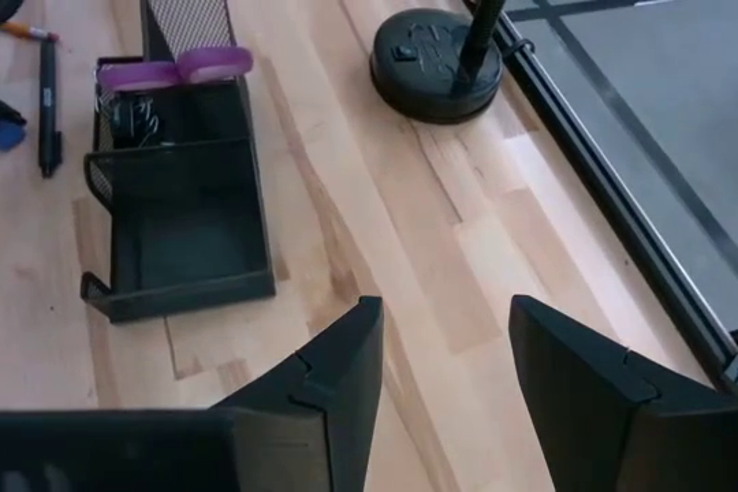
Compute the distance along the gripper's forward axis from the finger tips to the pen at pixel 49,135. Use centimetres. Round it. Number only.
25

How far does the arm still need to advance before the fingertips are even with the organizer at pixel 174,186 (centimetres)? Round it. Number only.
23

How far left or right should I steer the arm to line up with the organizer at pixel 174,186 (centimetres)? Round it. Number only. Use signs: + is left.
19

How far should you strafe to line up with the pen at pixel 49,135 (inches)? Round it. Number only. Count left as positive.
11

